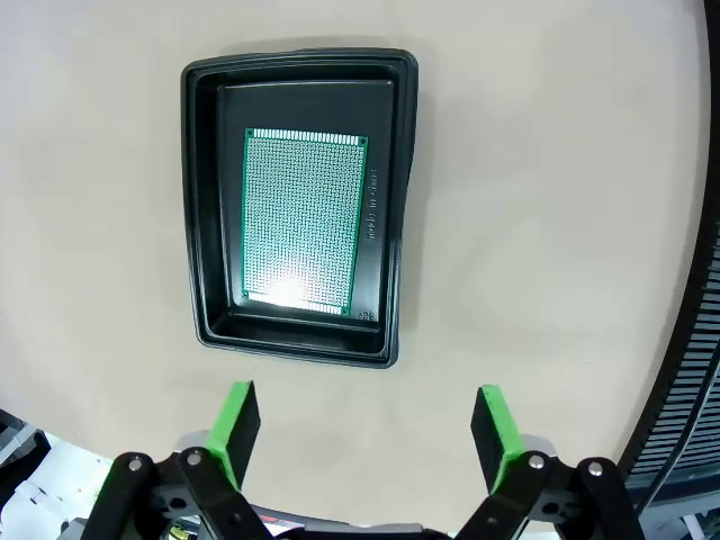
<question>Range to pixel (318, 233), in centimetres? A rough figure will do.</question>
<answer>26 cm.</answer>
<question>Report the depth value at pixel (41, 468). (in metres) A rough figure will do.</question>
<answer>0.51 m.</answer>
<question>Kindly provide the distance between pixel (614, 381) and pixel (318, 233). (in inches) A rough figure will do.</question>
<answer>10 in.</answer>
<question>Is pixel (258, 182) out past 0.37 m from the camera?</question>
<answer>No.</answer>
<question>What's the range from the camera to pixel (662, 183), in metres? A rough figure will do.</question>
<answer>0.21 m.</answer>
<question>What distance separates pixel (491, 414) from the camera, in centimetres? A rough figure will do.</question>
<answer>12 cm.</answer>
